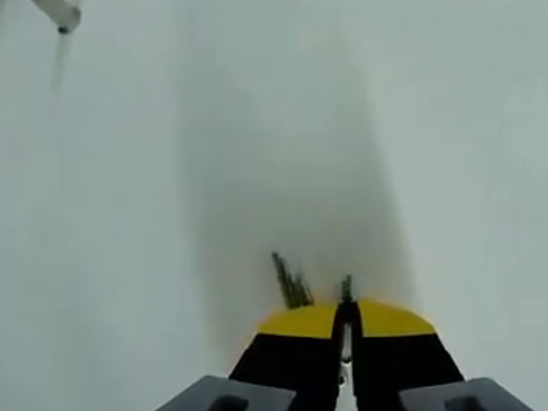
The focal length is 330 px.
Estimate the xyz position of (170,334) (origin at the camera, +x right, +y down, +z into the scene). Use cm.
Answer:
(-4.8, 5.8, 13.2)

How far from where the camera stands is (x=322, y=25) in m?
0.133

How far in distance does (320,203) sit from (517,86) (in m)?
0.115

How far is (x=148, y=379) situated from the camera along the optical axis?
132 mm

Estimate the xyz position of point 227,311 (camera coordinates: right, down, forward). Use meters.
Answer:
(-0.021, 0.044, 0.130)

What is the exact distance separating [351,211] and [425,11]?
0.349ft

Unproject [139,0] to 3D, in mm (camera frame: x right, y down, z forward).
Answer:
(-82, -109, 146)

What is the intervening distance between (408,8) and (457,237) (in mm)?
113

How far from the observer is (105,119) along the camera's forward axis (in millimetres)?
142

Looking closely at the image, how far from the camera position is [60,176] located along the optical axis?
0.144m

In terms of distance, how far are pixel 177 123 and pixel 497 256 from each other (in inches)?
6.01

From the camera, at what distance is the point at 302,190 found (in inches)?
5.08

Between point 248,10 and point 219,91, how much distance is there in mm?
45

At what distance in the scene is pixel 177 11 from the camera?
5.60 inches

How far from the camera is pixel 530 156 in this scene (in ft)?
0.384

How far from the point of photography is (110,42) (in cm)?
14.6

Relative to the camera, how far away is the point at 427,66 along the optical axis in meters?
0.126
